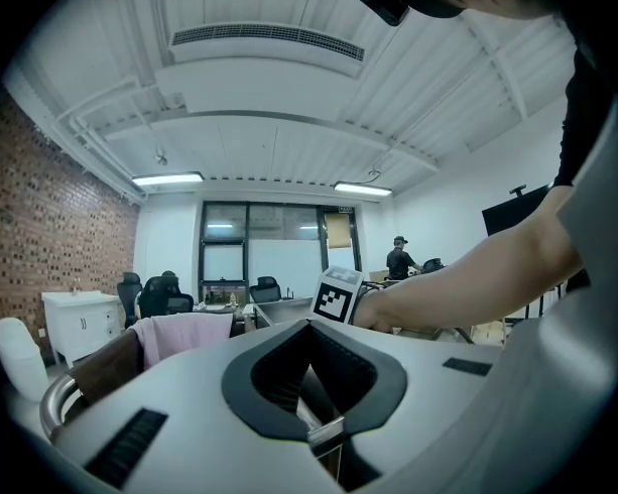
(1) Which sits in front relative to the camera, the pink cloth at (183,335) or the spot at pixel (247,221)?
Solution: pink cloth at (183,335)
